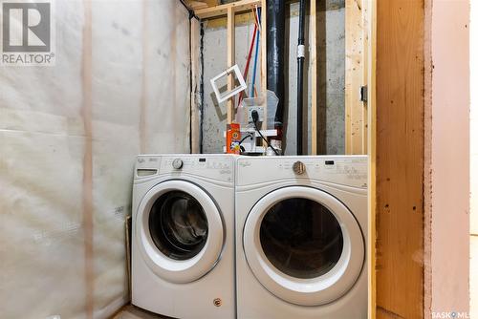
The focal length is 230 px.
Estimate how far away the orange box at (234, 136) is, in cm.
166.5
